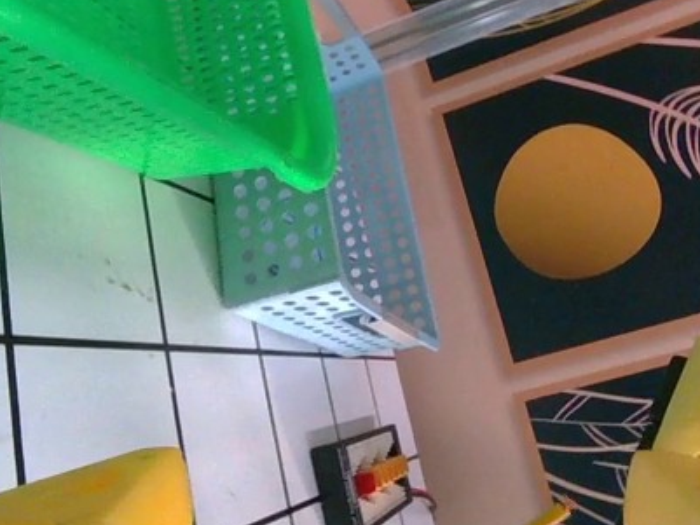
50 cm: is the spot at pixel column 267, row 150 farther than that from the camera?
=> No
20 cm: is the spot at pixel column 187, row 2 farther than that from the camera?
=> Yes
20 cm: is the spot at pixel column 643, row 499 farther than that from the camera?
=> No
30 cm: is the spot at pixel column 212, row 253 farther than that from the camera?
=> Yes
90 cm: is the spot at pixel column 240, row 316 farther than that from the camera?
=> No
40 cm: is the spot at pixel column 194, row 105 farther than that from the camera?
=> No
